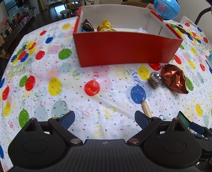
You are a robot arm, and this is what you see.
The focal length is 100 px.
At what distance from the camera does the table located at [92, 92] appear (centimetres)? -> 22.2cm
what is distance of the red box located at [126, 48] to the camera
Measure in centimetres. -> 20.8cm
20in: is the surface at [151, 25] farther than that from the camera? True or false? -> false
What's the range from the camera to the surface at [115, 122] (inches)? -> 7.6in
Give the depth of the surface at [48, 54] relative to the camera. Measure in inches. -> 11.0in
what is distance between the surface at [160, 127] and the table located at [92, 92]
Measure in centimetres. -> 16.7cm
